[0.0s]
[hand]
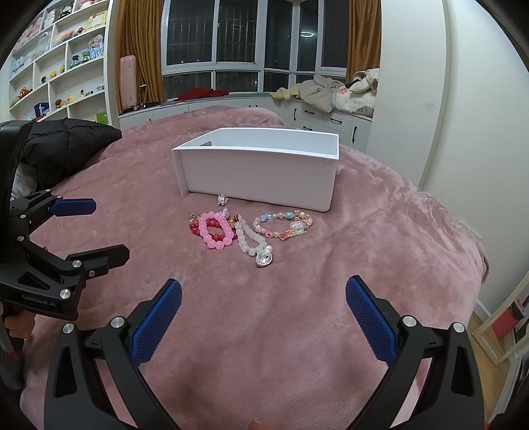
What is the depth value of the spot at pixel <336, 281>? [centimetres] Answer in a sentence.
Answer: The spot at pixel <336, 281> lies at roughly 20.6cm from the camera.
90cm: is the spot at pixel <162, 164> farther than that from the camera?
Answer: No.
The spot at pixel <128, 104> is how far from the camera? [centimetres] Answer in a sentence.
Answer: Along the camera's viewing axis, the spot at pixel <128, 104> is 141.5cm out.
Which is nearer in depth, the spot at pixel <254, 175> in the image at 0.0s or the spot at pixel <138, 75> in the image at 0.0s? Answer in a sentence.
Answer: The nearer to the camera, of the spot at pixel <254, 175> in the image at 0.0s and the spot at pixel <138, 75> in the image at 0.0s, is the spot at pixel <254, 175> in the image at 0.0s.
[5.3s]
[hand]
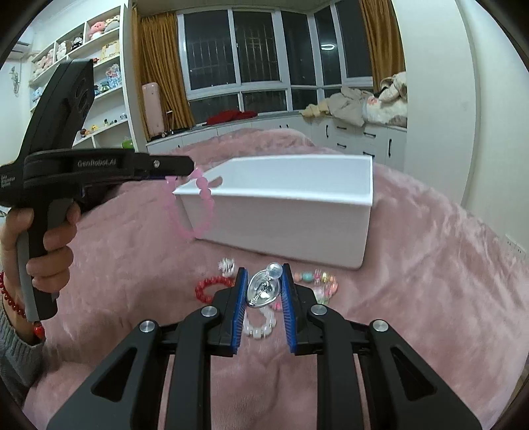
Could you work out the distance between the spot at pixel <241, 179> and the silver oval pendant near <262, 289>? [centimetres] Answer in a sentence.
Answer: The spot at pixel <241, 179> and the silver oval pendant near <262, 289> sit about 34.8cm from each other.
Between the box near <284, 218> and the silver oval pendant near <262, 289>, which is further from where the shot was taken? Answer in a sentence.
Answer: Of the pair the silver oval pendant near <262, 289> and the box near <284, 218>, the one farther out is the box.
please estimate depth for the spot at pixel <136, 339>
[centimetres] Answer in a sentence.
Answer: The distance between the lens and the spot at pixel <136, 339> is 5.1cm.
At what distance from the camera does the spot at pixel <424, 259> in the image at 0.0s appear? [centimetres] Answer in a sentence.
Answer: The spot at pixel <424, 259> in the image at 0.0s is at a depth of 20.7cm.
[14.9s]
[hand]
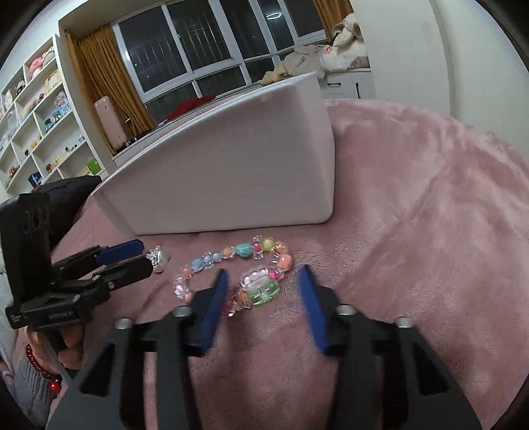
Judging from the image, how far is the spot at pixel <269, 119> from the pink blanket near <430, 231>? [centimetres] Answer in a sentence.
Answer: Taking depth into account, the spot at pixel <269, 119> and the pink blanket near <430, 231> are 11.6cm apart.
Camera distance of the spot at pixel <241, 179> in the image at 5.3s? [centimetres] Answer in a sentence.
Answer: The estimated depth of the spot at pixel <241, 179> in the image at 5.3s from the camera is 42.7cm.
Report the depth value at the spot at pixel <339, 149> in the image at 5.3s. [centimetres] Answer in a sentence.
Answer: The camera's distance to the spot at pixel <339, 149> in the image at 5.3s comes out to 178.1cm.
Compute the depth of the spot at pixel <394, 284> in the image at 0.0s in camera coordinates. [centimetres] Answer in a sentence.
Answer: The spot at pixel <394, 284> in the image at 0.0s sits 18.8cm from the camera.
